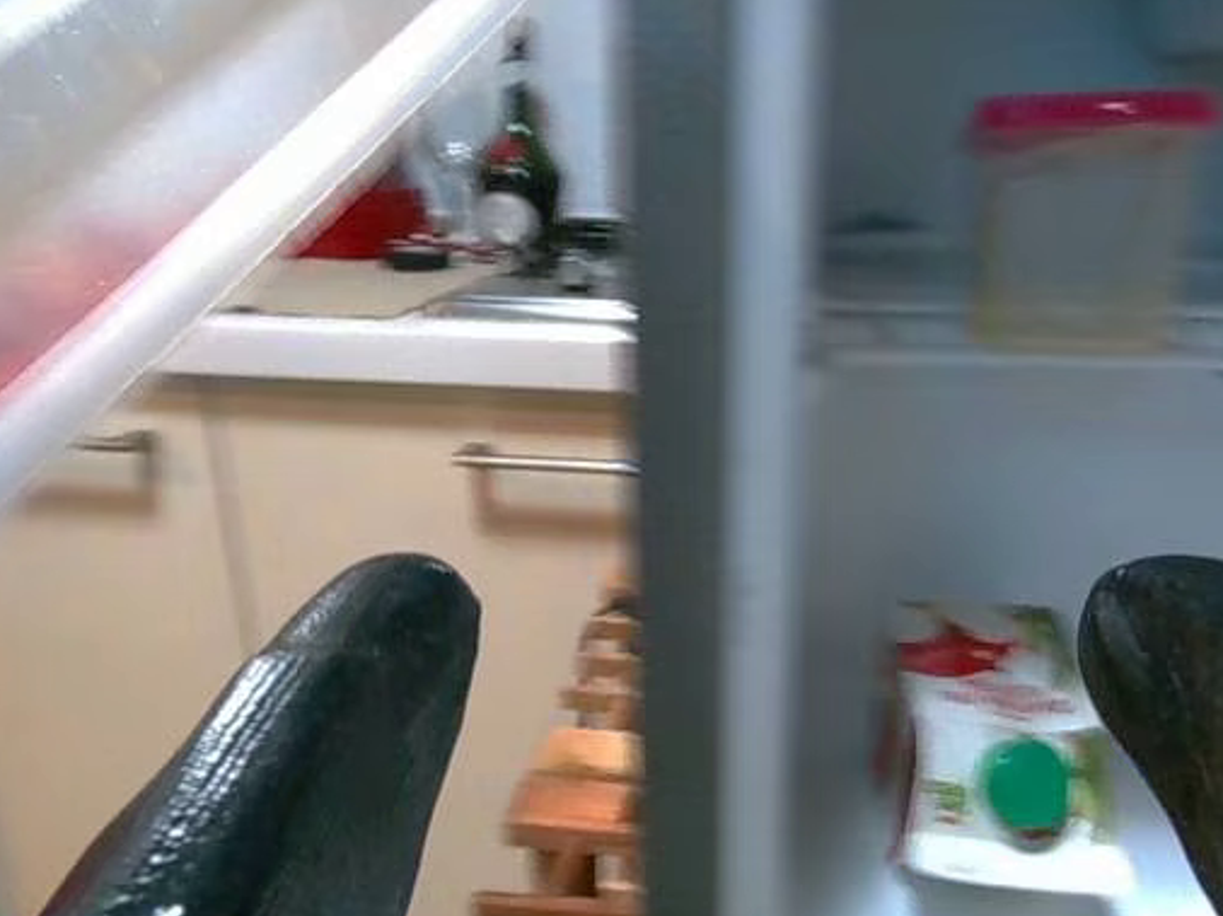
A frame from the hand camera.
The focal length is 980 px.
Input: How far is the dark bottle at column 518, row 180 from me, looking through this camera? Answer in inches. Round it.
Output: Around 41 in.
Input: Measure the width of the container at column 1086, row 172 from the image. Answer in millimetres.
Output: Around 60 mm.
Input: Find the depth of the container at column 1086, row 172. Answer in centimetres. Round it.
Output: Around 29 cm.
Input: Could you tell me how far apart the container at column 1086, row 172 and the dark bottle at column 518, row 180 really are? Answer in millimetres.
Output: Around 843 mm.
